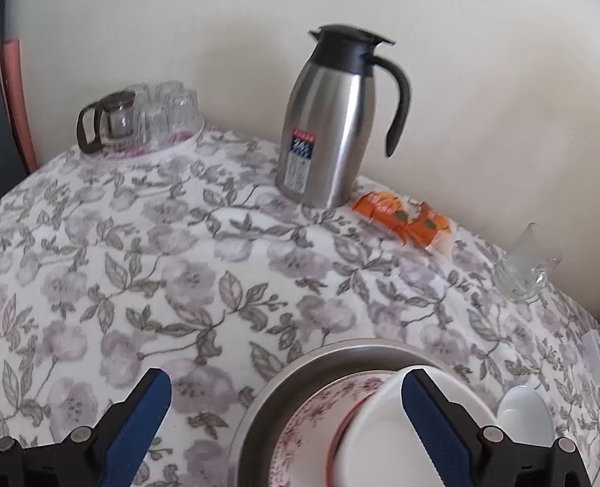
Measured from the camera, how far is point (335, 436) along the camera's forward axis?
0.667 ft

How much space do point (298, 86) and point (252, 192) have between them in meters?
0.181

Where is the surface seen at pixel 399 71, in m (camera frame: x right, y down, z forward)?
(0.125, -0.221, 0.320)

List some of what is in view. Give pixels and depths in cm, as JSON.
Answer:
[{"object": "steel thermos jug", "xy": [334, 118], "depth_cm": 37.5}, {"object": "round steel pan", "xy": [251, 422], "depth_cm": 17.9}, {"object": "pink-flowered plate", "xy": [300, 441], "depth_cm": 19.1}]

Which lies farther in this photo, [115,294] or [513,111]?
[513,111]

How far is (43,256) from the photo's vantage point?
0.307m

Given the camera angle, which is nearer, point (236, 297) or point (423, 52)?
point (236, 297)

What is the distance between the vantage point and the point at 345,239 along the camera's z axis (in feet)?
1.345

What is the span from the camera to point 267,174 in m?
0.509

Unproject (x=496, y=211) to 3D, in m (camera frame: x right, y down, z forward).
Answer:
(0.391, -0.078, 0.506)

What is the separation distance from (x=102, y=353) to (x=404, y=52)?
606mm

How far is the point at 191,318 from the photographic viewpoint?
29.4cm

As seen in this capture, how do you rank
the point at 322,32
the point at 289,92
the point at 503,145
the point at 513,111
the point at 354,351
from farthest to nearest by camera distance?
the point at 289,92
the point at 503,145
the point at 513,111
the point at 322,32
the point at 354,351

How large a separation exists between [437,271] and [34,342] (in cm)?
53.9

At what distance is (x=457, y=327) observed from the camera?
345 mm

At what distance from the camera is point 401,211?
43.9 centimetres

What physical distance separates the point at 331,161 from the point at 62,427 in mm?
455

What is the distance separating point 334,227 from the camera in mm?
436
